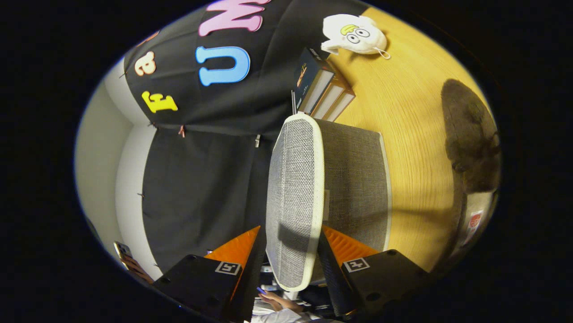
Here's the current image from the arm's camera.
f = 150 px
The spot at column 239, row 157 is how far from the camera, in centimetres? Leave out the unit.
106.1
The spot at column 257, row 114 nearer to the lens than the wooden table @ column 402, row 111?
No.
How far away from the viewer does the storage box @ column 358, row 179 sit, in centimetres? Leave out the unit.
18.7
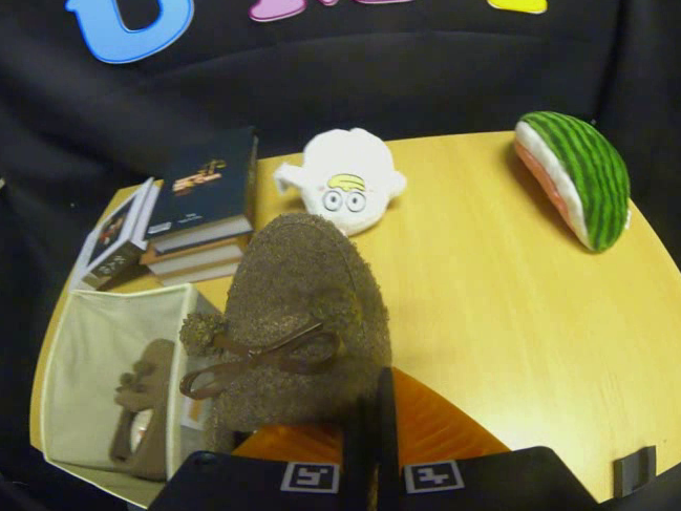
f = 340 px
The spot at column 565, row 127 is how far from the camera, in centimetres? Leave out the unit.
38.5
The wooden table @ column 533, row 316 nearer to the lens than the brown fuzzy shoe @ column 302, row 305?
No.
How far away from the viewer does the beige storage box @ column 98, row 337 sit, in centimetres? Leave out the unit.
34.1
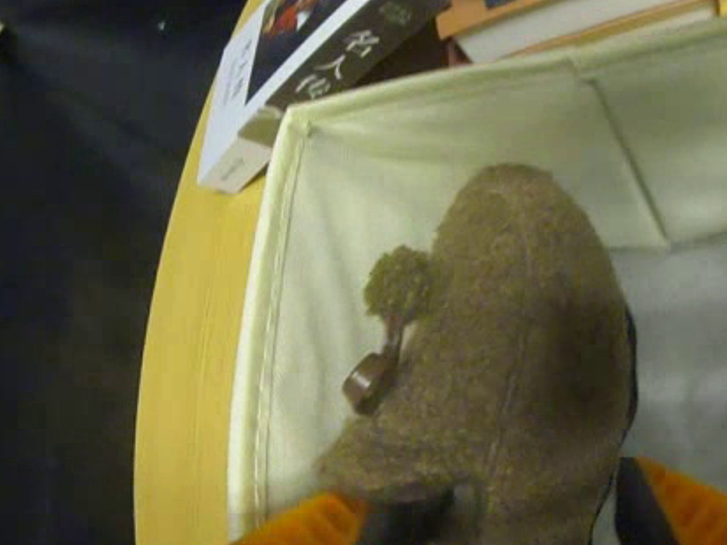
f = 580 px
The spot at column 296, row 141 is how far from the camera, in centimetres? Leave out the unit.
18.5
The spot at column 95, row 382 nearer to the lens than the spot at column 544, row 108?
No.
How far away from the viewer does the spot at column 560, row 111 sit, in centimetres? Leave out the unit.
15.7
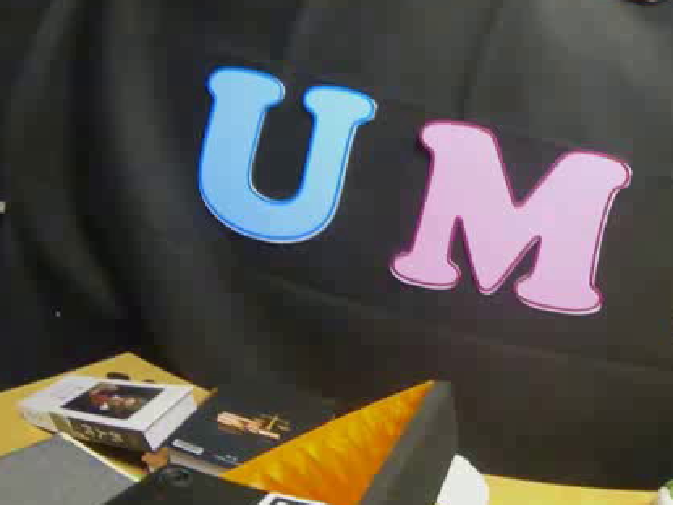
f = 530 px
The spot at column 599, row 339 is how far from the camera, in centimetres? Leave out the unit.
81.8
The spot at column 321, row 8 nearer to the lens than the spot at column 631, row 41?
No.
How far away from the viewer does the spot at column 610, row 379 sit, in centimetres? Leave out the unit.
82.2
